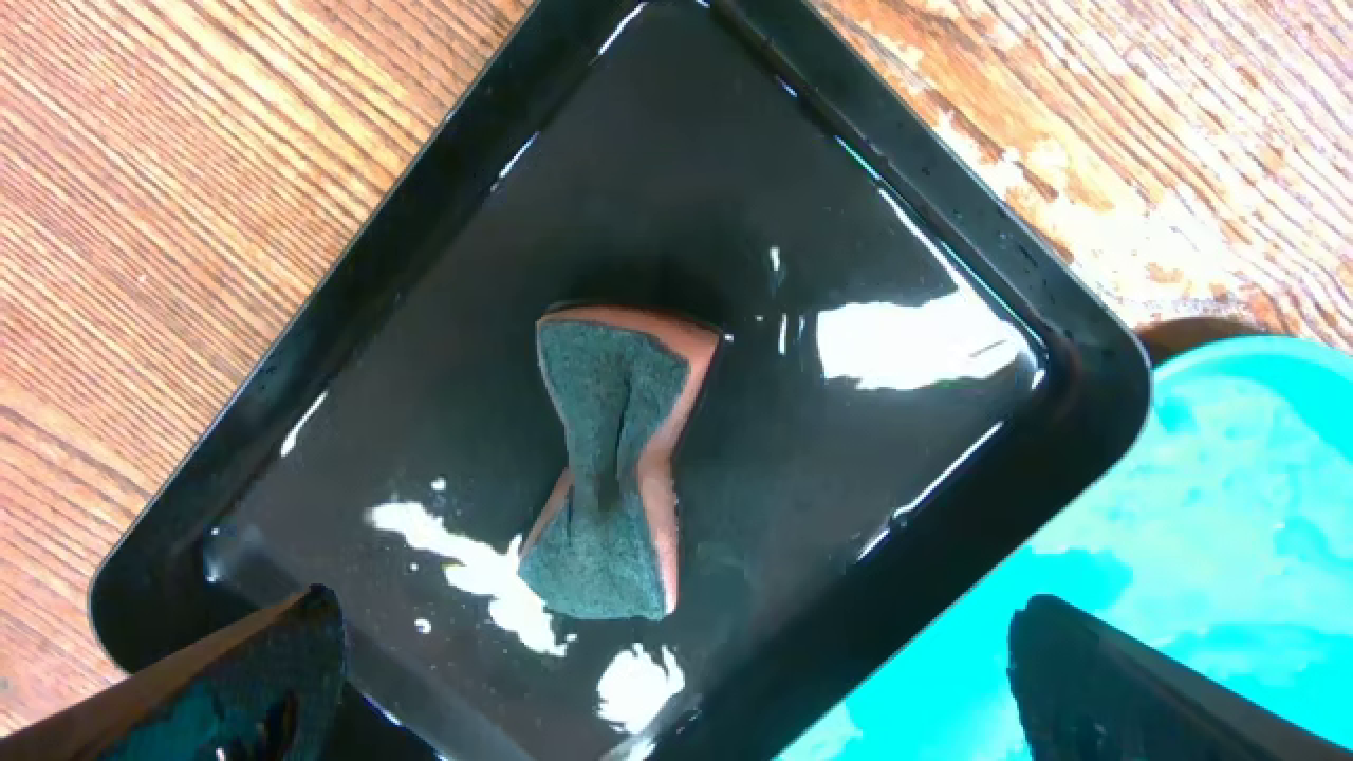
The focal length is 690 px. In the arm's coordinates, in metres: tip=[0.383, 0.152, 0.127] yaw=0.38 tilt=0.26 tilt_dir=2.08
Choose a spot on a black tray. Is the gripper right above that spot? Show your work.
Black tray: at (425, 277)
Where the gripper would land: (689, 416)
Offset right in the picture ≈ -0.085 m
Offset up in the picture ≈ 0.040 m
Picture right, in the arm's axes = (cos(yaw), sin(yaw)) = (cos(0.38), sin(0.38)) = (0.929, 0.371)
Picture up, in the arm's axes = (-sin(yaw), cos(yaw)) = (-0.371, 0.929)
Move = offset right * picture right + offset up * picture up = -0.085 * (0.929, 0.371) + 0.040 * (-0.371, 0.929) = (-0.094, 0.006) m
New position = tip + move = (0.383, 0.152) + (-0.094, 0.006) = (0.289, 0.158) m
Length of the move = sqrt((-0.094)^2 + 0.006^2) = 0.094 m
Lined up (within 0.02 m)? 0.094 >= 0.02, so no
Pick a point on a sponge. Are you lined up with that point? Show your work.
Sponge: at (609, 466)
Where the gripper would land: (689, 416)
Offset right in the picture ≈ -0.023 m
Offset up in the picture ≈ -0.012 m
Picture right, in the arm's axes = (cos(yaw), sin(yaw)) = (cos(0.38), sin(0.38)) = (0.929, 0.371)
Picture up, in the arm's axes = (-sin(yaw), cos(yaw)) = (-0.371, 0.929)
Move = offset right * picture right + offset up * picture up = -0.023 * (0.929, 0.371) + (-0.012) * (-0.371, 0.929) = (-0.017, -0.020) m
New position = tip + move = (0.383, 0.152) + (-0.017, -0.020) = (0.366, 0.132) m
Length of the move = sqrt((-0.017)^2 + (-0.020)^2) = 0.026 m
Lined up (within 0.02 m)? 0.026 >= 0.02, so no
